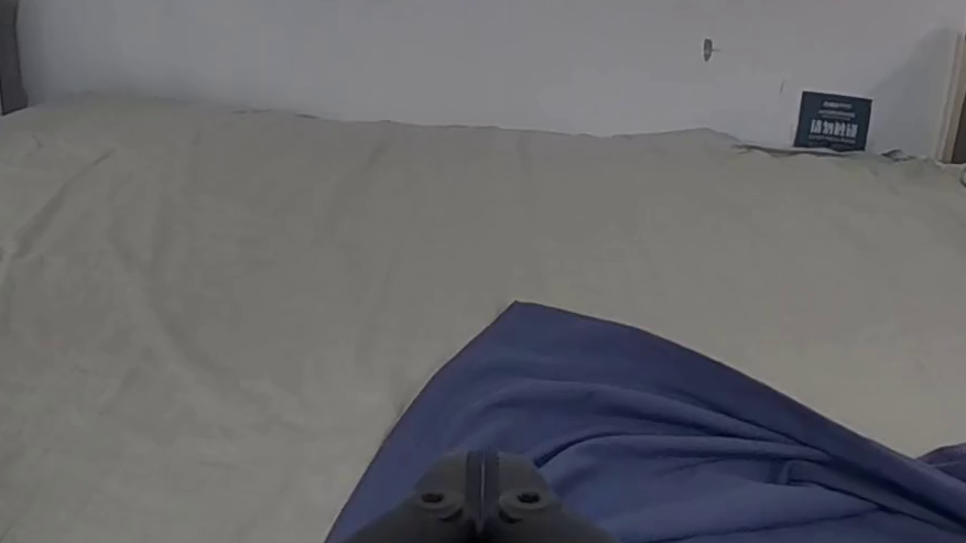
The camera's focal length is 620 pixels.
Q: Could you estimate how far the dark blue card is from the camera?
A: Estimated at 119.8 cm.
